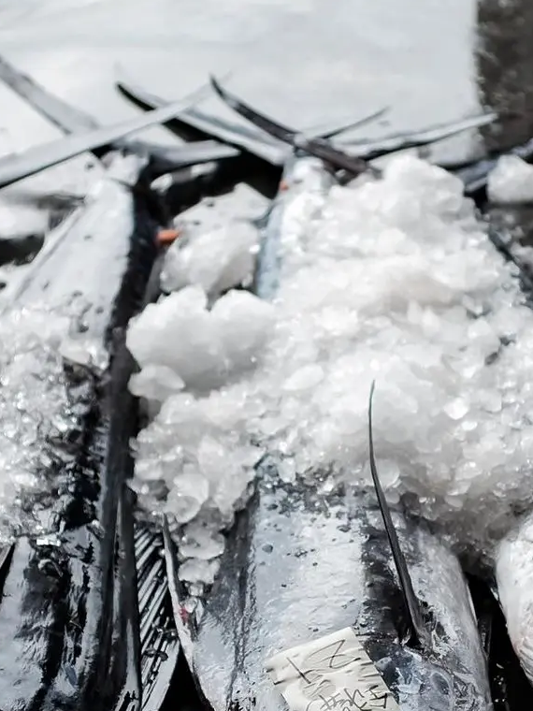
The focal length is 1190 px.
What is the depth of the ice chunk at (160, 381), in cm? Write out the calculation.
Edges: (128, 383), (185, 383)
True size ~ 14.3 cm
Size in pixels = 185 - 128 = 57 px
Distance = focal length * true size / size in pixels = 1190 * 14.3 / 57 = 298.5 cm
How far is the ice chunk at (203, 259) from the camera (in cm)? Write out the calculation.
Edges: (164, 258), (256, 258)
True size ~ 28.5 cm
Size in pixels = 256 - 164 = 92 px
Distance = focal length * true size / size in pixels = 1190 * 28.5 / 92 = 368.6 cm
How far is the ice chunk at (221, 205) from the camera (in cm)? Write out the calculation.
Edges: (174, 218), (269, 208)
True size ~ 33.3 cm
Size in pixels = sqrt((269 - 174)**2 + (218 - 208)**2) = 96 px
Distance = focal length * true size / size in pixels = 1190 * 33.3 / 96 = 412.8 cm
